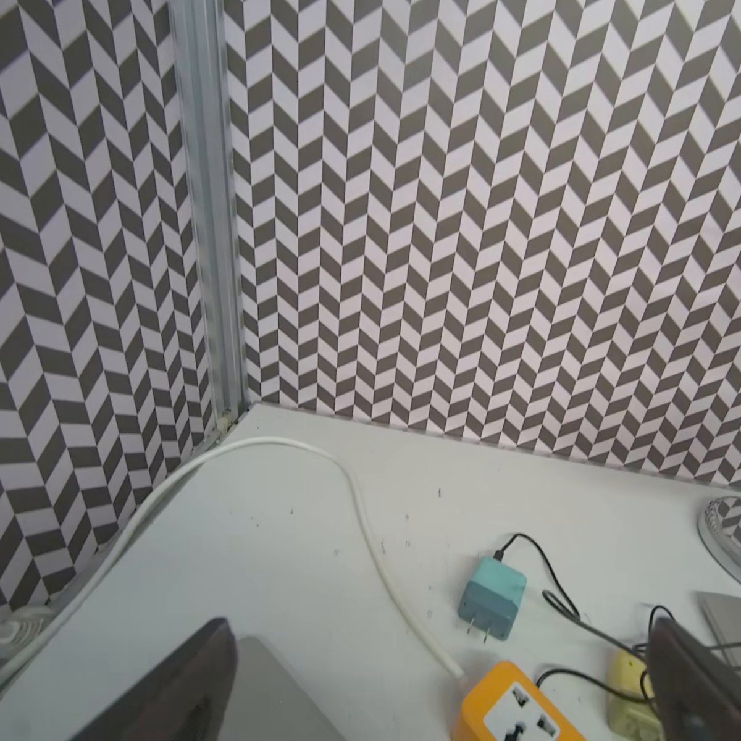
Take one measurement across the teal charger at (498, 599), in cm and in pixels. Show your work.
Real span ≈ 3.9 cm
Opposite edges: (466, 587), (518, 607)
Span in the image = sqrt((518 - 466)^2 + (607 - 587)^2) = 56 px
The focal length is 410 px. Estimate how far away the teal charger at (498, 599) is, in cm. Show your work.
Distance = focal length * real span / span in the image = 410 * 3.9 / 56 = 28.6 cm
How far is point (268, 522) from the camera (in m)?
0.374
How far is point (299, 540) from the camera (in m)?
0.361
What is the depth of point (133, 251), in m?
0.363
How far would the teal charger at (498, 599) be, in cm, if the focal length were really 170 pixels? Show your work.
Distance = focal length * real span / span in the image = 170 * 3.9 / 56 = 11.8 cm
